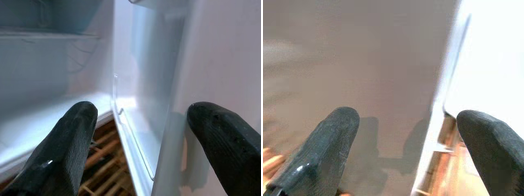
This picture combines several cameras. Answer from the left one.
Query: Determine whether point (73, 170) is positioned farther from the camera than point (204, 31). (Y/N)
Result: N.
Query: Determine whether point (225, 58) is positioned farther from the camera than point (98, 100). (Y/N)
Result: N.
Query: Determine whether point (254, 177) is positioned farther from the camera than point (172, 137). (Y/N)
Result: N.
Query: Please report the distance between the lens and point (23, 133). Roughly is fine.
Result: ~349 mm.
